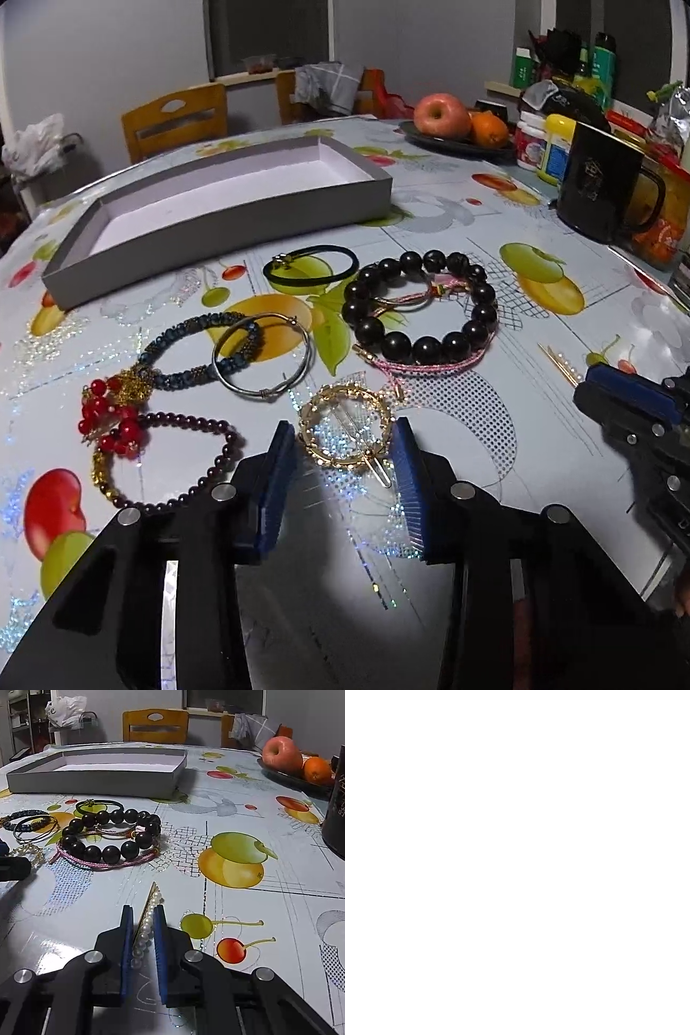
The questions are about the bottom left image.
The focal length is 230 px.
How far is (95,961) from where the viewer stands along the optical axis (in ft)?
0.230

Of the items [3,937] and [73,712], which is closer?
[3,937]

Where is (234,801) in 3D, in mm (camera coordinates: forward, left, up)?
(305, -88, 84)

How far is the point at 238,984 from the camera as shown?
69mm

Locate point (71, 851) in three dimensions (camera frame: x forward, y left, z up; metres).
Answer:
(0.173, 0.082, 0.009)

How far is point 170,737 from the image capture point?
1.199 metres

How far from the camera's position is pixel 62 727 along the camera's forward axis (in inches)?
44.14

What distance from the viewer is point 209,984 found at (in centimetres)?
6.3

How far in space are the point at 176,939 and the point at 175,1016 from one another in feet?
0.127

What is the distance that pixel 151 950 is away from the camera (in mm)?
117

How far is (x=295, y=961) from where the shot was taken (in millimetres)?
112

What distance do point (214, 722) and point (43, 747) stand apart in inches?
81.16

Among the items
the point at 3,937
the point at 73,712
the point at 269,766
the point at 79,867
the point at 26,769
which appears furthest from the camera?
the point at 73,712

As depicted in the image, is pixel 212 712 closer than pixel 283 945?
No

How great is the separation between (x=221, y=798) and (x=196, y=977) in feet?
0.906

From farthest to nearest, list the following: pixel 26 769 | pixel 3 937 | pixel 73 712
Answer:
pixel 73 712 → pixel 26 769 → pixel 3 937

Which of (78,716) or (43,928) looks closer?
(43,928)

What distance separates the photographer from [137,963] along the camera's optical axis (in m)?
0.110

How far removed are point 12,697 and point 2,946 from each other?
2938 millimetres

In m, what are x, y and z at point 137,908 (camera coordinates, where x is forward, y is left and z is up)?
(0.141, 0.022, -0.029)

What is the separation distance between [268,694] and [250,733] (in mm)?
382

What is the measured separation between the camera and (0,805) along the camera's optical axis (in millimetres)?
278

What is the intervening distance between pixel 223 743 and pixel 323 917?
1.266m
